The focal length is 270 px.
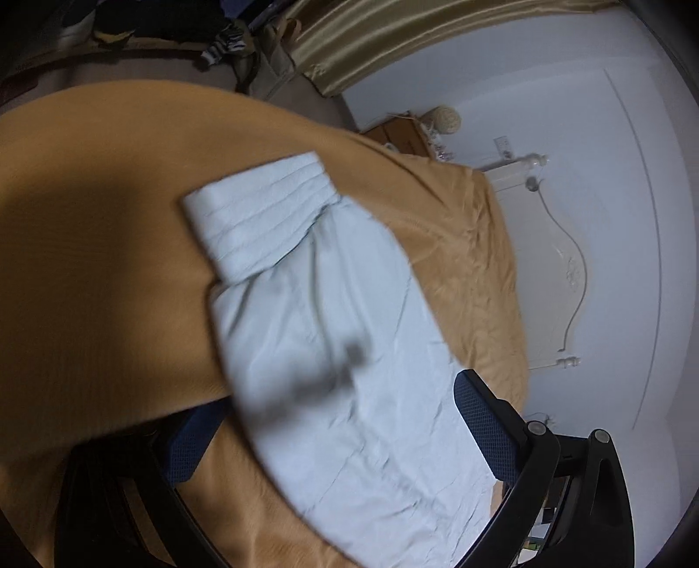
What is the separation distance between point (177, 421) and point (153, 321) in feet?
0.119

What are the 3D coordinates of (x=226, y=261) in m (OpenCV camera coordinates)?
(-0.048, -0.013, 0.104)

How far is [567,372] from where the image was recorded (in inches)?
60.36

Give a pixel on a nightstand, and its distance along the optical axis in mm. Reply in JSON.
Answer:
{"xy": [406, 135], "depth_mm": 1373}

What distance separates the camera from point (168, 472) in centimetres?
5.4

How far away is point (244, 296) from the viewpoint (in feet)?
0.352

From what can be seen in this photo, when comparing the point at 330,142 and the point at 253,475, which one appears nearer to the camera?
the point at 253,475

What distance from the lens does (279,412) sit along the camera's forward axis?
0.361ft

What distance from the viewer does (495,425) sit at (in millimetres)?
75

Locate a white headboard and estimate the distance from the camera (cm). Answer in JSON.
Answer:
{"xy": [563, 271], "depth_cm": 129.4}

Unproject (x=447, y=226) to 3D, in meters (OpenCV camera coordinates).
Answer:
(0.198, -0.127, 0.479)

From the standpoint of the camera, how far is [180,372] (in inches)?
3.25

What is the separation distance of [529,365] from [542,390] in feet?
1.176

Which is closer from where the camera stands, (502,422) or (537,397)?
(502,422)

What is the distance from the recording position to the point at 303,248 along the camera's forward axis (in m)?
0.137

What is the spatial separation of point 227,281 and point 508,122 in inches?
67.16

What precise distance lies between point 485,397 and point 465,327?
0.443m

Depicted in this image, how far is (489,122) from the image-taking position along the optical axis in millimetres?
1163

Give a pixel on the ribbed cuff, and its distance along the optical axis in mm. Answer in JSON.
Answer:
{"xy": [261, 214], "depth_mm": 120}

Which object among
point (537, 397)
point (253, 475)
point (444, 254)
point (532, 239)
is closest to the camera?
point (253, 475)
